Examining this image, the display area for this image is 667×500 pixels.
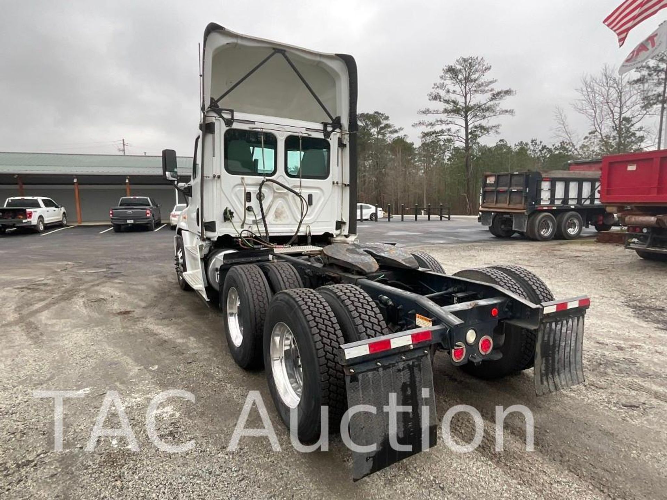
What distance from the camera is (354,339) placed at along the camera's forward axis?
98.0 inches

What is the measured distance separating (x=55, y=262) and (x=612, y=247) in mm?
15711

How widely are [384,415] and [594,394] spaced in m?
2.13

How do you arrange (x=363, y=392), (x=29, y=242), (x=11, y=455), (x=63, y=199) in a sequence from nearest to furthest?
(x=363, y=392), (x=11, y=455), (x=29, y=242), (x=63, y=199)

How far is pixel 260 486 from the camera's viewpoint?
222cm

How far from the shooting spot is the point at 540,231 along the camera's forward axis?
14.8 meters

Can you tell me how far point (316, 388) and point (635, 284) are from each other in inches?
287

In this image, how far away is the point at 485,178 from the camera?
644 inches

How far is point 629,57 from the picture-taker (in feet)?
48.7

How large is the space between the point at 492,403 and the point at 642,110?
116ft

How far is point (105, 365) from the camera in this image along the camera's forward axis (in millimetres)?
3896

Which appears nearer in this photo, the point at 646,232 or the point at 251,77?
the point at 251,77

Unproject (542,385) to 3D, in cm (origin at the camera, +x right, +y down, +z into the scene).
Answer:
(138, 90, 268)

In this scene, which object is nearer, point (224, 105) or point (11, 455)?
point (11, 455)

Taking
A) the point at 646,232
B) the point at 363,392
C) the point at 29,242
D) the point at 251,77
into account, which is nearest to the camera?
the point at 363,392

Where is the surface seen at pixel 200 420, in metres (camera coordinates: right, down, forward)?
(-0.95, 1.22, 2.89)

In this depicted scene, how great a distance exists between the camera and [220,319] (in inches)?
213

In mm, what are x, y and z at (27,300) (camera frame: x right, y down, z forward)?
(-4969, 822, 6574)

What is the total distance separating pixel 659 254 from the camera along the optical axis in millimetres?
9281

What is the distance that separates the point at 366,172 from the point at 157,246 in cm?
3695

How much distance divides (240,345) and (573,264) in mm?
8743

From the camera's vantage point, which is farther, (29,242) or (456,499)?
(29,242)

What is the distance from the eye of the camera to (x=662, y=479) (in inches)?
87.8
